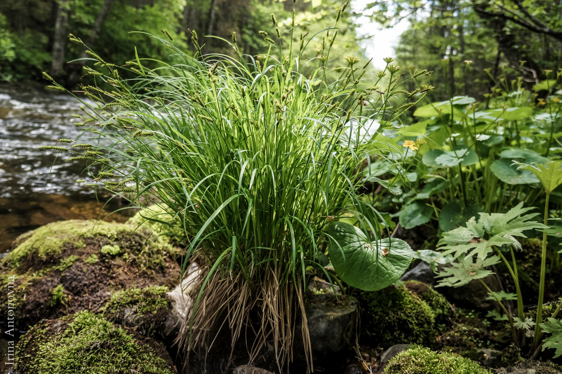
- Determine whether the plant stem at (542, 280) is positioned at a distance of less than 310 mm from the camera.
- Nope.
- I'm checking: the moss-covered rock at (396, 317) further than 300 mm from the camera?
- Yep.
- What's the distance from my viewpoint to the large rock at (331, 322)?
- About 743 mm.
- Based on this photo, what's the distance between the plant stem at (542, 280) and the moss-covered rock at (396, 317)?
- About 296 mm.
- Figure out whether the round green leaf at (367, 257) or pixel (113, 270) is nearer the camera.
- The round green leaf at (367, 257).
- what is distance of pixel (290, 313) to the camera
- About 698 mm.
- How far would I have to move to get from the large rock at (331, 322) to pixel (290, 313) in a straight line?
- About 102 mm.
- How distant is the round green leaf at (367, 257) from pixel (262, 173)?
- About 255 mm.
